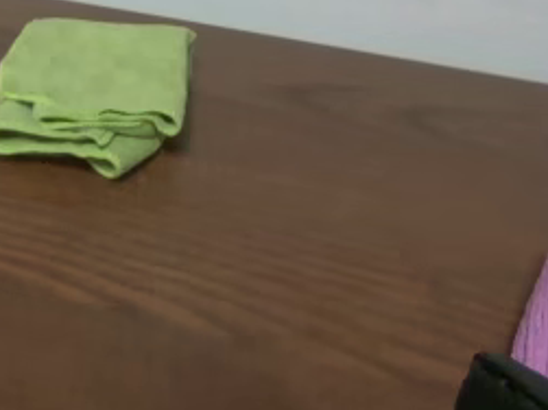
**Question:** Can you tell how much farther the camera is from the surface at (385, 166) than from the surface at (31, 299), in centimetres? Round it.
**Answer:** Around 15cm

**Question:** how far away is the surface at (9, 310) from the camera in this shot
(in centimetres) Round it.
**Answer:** Around 32cm

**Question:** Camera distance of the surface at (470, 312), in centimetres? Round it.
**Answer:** Around 38cm

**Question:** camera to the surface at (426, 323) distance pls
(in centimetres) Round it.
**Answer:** Around 37cm

